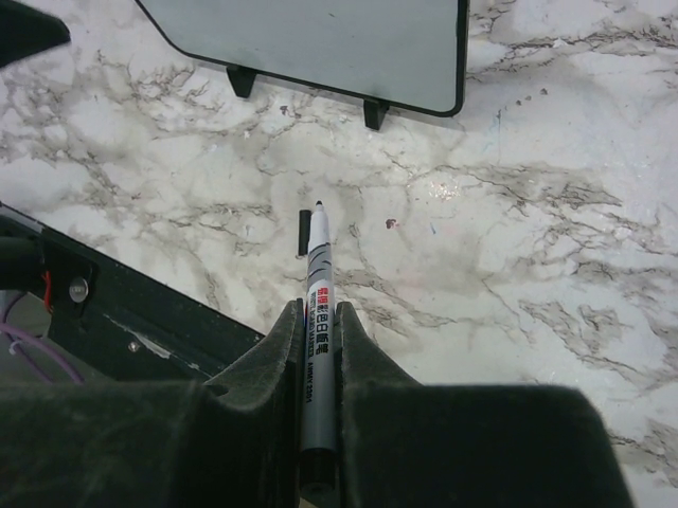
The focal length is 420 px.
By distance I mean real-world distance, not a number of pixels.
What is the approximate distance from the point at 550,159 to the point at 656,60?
3.68 inches

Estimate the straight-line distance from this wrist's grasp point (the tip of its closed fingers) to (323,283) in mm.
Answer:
10

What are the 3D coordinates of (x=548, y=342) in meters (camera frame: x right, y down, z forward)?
(0.155, 0.064, 0.311)

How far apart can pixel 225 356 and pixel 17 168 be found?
15.28 inches

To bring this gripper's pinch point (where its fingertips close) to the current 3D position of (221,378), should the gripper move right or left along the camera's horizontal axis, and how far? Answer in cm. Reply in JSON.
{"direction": "left", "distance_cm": 1.8}

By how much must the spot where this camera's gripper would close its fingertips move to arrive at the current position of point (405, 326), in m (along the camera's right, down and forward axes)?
(0.059, 0.039, 0.201)

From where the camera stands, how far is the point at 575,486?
2.9cm

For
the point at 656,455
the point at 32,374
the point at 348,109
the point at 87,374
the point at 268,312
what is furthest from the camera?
the point at 32,374

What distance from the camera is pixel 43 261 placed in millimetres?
495

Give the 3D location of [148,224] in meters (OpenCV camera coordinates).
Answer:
(-0.211, -0.035, 0.451)

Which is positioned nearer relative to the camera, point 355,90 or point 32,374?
point 355,90

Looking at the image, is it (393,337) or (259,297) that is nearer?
(393,337)

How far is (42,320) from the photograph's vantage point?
1.662 ft

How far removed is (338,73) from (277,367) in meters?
0.299

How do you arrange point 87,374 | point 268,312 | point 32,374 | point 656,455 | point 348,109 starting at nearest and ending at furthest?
point 656,455 → point 348,109 → point 268,312 → point 87,374 → point 32,374

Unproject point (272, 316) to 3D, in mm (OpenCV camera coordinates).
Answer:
(-66, 57, 395)

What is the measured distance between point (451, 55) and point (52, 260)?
49.8 centimetres

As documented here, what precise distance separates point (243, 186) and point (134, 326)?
0.660 feet

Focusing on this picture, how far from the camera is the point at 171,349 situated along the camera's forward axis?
0.435m

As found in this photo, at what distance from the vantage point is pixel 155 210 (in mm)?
447

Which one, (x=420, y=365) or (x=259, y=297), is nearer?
(x=420, y=365)

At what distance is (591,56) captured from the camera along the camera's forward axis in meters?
0.303

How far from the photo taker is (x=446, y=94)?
0.299m

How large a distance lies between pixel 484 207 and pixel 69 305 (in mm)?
473

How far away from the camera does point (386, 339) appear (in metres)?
0.356

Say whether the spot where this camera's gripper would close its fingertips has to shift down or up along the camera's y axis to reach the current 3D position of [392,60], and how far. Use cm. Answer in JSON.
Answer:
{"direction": "up", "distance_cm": 15.8}

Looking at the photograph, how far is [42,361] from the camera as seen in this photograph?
50.2 cm
